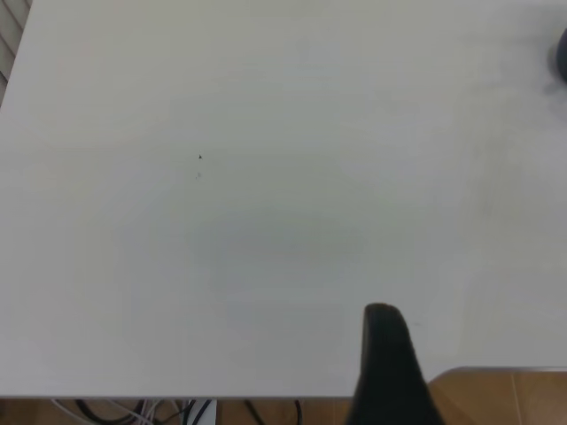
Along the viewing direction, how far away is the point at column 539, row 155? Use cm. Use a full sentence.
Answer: The point at column 539, row 155 lies at roughly 55.6 centimetres from the camera.
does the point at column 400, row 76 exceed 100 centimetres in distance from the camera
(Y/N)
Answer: N
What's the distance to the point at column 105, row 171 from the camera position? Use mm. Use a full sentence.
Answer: The point at column 105, row 171 has a depth from the camera of 557 millimetres.
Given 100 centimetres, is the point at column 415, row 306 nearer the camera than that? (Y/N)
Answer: Y
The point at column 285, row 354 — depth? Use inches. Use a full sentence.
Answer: The range from the camera to the point at column 285, row 354 is 18.8 inches.
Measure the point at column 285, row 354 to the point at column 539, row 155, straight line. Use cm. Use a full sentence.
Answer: The point at column 285, row 354 and the point at column 539, row 155 are 32.6 centimetres apart.
